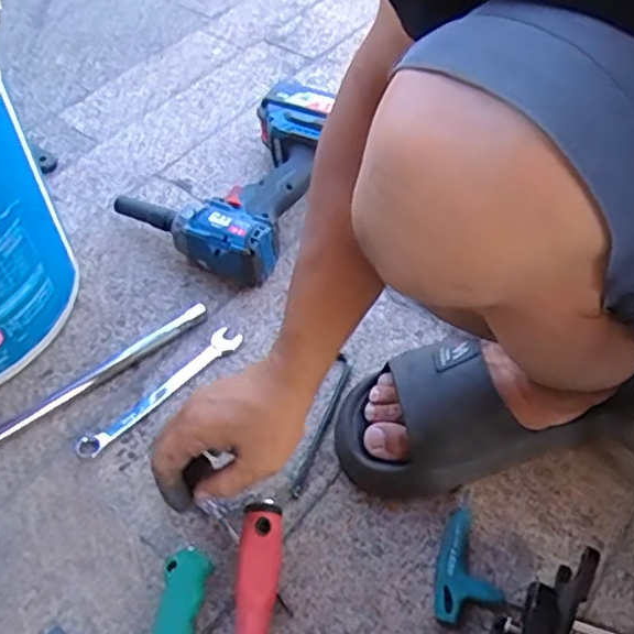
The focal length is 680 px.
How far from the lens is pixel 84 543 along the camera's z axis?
20.96 inches

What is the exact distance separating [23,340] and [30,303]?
1.41 inches

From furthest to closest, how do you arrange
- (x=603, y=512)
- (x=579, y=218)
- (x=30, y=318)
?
(x=30, y=318)
(x=603, y=512)
(x=579, y=218)

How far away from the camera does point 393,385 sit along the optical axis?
56.5cm

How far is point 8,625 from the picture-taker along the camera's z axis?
0.498 metres

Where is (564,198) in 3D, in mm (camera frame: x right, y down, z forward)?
(72, -34, 193)

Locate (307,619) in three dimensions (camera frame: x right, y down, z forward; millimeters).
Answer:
(-6, 214, 492)

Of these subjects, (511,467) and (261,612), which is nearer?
(261,612)

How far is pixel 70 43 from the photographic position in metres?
0.942

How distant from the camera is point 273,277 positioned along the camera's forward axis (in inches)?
26.71

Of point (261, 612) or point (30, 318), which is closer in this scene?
point (261, 612)

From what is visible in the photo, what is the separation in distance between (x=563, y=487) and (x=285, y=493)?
221mm

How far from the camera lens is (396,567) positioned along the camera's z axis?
1.672 ft

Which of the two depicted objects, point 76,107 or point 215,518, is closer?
point 215,518

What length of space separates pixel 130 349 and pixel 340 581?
0.276 metres

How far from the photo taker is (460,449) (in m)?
0.518

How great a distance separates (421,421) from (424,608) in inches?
5.18

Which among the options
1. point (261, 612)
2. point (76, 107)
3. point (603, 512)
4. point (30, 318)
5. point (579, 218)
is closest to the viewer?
point (579, 218)

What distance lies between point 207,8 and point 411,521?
81.2cm

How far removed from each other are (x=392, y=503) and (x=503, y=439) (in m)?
0.101

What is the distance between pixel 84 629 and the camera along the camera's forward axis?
0.495m

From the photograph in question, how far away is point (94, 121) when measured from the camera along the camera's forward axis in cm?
85.2

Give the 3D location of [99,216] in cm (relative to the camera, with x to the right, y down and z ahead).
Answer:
(-23.9, -11.1, 74.6)
